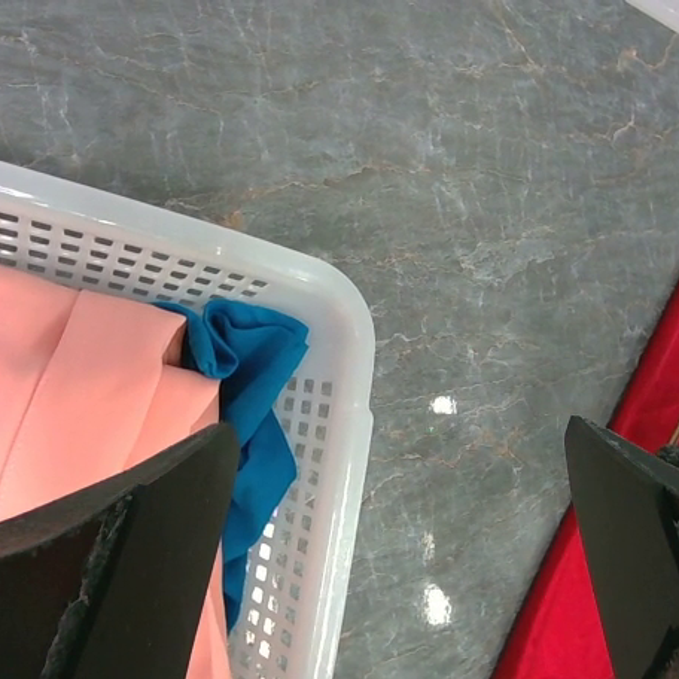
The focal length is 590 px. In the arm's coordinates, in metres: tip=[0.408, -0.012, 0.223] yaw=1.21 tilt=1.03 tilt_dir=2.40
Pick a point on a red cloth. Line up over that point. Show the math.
Red cloth: pixel (554, 663)
Where the gripper would land: (241, 411)
Gap right in the image ≈ 0.278 m
Gap up in the image ≈ -0.219 m
Image right, in the arm's axes = (cos(yaw), sin(yaw)) = (cos(1.21), sin(1.21)) = (0.353, 0.936)
Image up, in the arm's axes = (-sin(yaw), cos(yaw)) = (-0.936, 0.353)
Move = gap right × image right + gap up × image up = 0.278 × (0.353, 0.936) + (-0.219) × (-0.936, 0.353) = (0.303, 0.183) m
Goal = tip + move = (0.408, -0.012) + (0.303, 0.183) = (0.711, 0.171) m
Distance to move = √(0.303² + 0.183²) = 0.354 m
Lined up before the move (within 0.02 m)? 0.354 ≥ 0.02, so no
